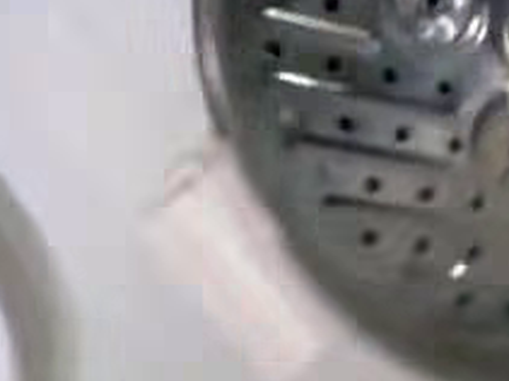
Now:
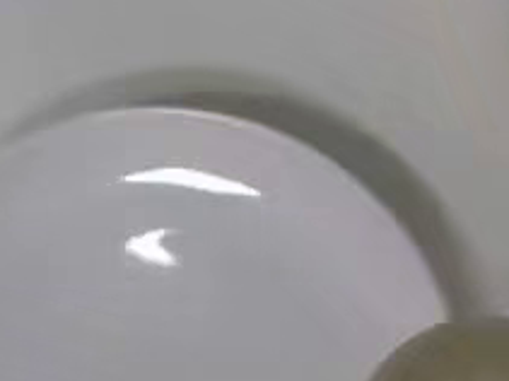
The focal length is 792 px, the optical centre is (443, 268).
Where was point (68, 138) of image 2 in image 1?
out of view
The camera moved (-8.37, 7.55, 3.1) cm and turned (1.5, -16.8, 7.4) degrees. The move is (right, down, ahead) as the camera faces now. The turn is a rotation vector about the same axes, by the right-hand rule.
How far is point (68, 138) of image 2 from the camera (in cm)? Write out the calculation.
Same point in image 1: out of view, so can't triangulate
Depth ≈ 40.5 cm
